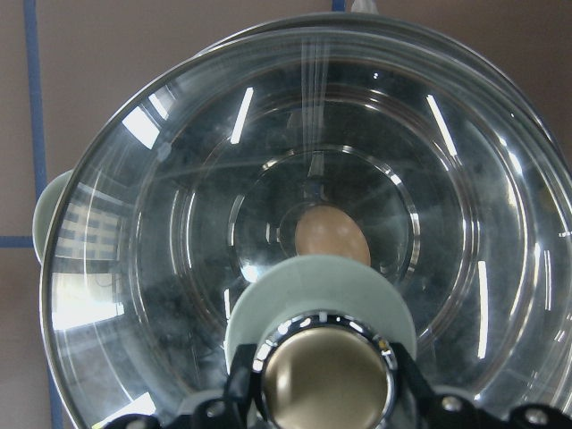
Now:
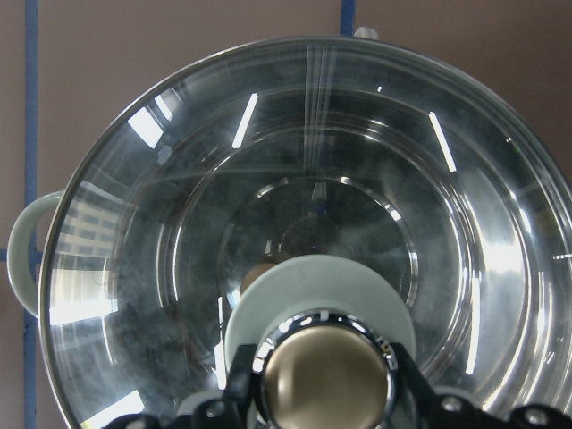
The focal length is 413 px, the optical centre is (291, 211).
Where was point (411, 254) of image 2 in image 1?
[412, 214]
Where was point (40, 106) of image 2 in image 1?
[44, 95]
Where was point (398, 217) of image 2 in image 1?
[398, 181]
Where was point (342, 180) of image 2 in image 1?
[344, 148]
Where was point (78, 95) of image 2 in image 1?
[80, 81]
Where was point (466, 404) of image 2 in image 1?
on the gripper
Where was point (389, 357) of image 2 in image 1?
moved
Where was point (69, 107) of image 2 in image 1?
[72, 94]
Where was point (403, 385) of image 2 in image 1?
on the gripper
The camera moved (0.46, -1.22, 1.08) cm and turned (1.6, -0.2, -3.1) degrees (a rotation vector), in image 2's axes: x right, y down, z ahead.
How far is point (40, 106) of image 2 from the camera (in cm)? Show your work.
Match in image 1: (44, 95)
Lens distortion: small
With the camera's turn undone = (44, 95) rotated by (-1.6, 0.2, 3.1) degrees = (54, 95)
Disparity in x = 54 - 40 = 14 px
Pixels from centre = 54 - 291 = -237 px
Depth = (focal length · move right - pixels from centre · move ahead) / disparity = (413 · 0.46 - (-237) · 1.08) / 14 = (189.98 - (-255.96)) / 14 = 445.94 / 14 = 31.9 cm
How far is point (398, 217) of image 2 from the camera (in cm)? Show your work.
Match in image 1: (398, 181)
Lens distortion: small
With the camera's turn undone = (398, 181) rotated by (-1.6, 0.2, 3.1) degrees = (401, 198)
Disparity in y = 198 - 217 = -19 px
Pixels from centre = 198 - 211 = -13 px
Depth = (focal length · move down - pixels from centre · move ahead) / disparity = (413 · (-1.22) - (-13) · 1.08) / (-19) = (-503.86 - (-14.04)) / (-19) = -489.82 / (-19) = 25.8 cm
